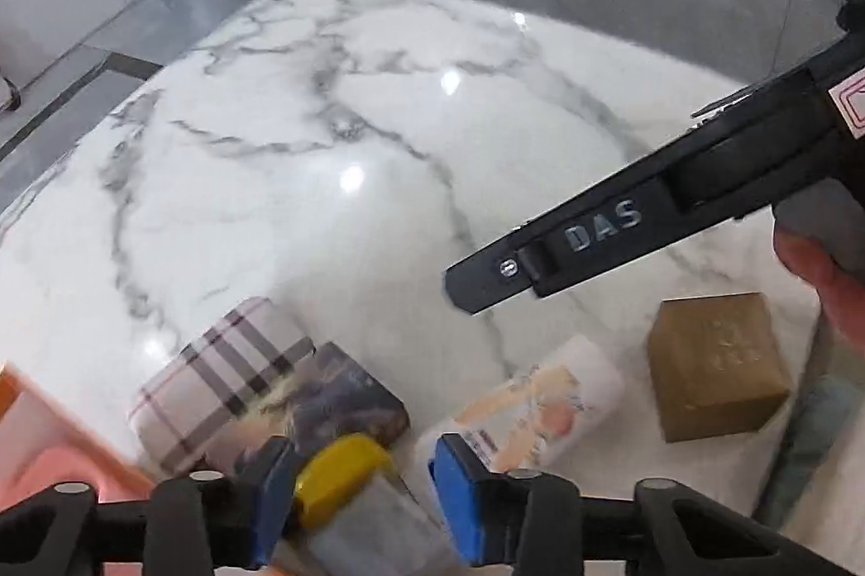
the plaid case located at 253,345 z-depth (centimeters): 32
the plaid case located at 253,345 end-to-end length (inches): 4
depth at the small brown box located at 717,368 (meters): 0.24
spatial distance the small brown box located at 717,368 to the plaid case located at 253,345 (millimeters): 229
